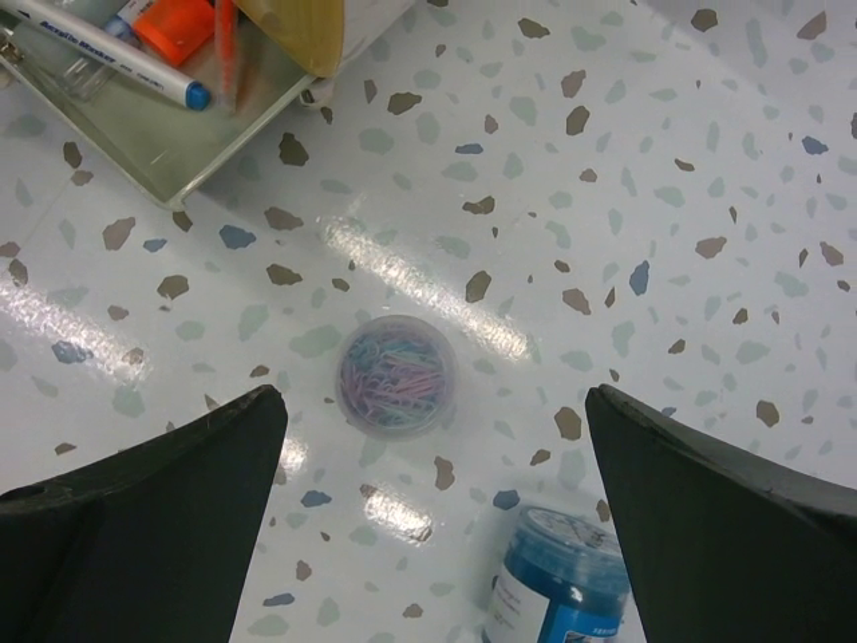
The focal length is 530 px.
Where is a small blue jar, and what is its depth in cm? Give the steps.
Pixel: (560, 588)
Opposite edges: (501, 571), (623, 607)
Apparent span = sqrt((623 - 501)^2 + (607 - 571)^2) = 127 px
True span: about 6.1 cm
Distance from the camera = focal length * true span / apparent span = 530 * 6.1 / 127 = 25.5 cm
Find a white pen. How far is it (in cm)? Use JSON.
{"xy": [158, 77], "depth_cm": 23.8}
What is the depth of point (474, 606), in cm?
30.4
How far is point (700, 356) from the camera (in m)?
0.329
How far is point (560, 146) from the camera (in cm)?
31.5
